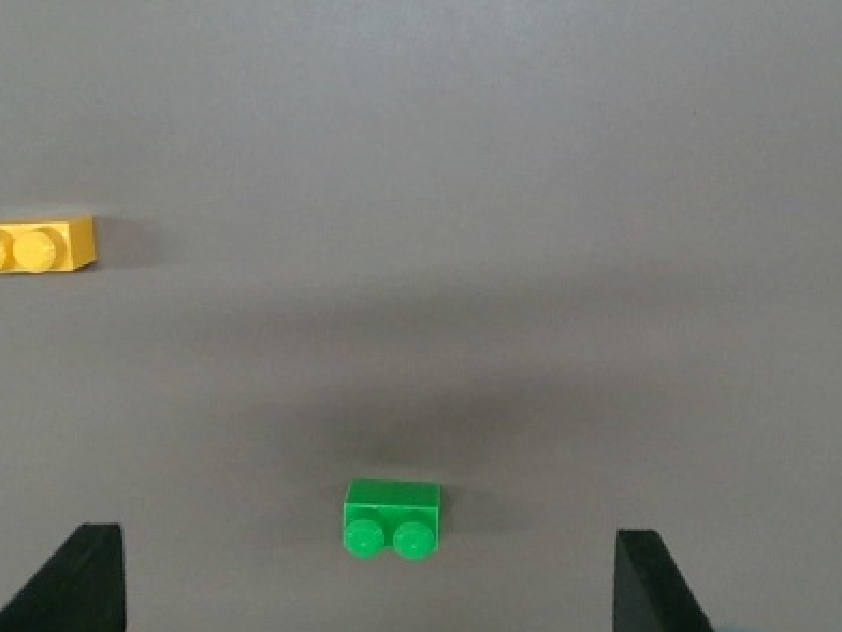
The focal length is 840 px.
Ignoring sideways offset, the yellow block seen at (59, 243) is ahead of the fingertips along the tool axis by 35 cm.
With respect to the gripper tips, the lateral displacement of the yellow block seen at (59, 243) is 22 cm left.
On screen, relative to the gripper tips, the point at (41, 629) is lower.
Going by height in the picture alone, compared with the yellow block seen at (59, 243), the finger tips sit lower.
